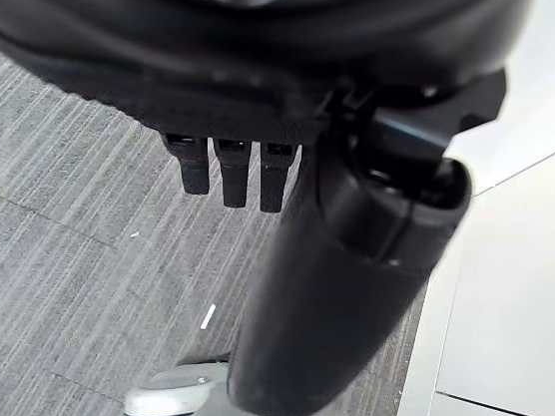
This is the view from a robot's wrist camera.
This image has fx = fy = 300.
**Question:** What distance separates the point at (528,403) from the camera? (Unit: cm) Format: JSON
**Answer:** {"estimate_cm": 36.2}

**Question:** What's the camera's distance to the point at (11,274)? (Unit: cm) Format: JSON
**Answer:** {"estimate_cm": 59.7}

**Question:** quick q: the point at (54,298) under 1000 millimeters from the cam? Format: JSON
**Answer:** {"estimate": true}

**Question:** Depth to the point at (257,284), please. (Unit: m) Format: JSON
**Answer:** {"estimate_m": 0.080}

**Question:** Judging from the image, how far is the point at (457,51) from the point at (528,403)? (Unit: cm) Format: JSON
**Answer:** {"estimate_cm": 50.1}

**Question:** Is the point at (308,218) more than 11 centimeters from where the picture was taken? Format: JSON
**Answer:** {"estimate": false}

